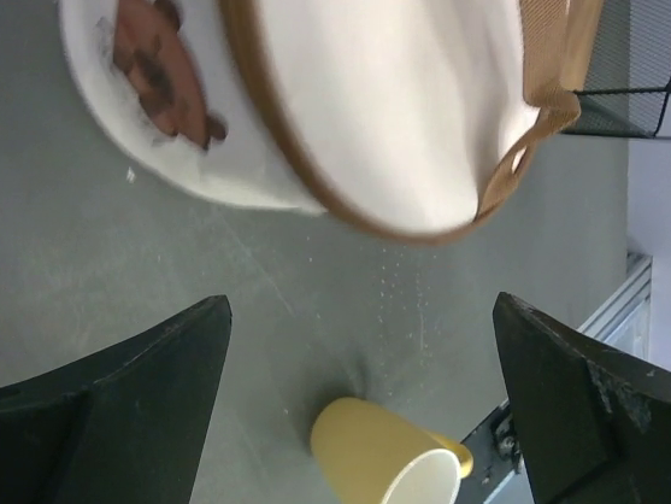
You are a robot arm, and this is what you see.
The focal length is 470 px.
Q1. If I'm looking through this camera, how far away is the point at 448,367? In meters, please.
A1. 0.482 m

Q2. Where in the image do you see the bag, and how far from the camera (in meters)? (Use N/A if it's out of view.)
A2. 374,76, 0.141 m

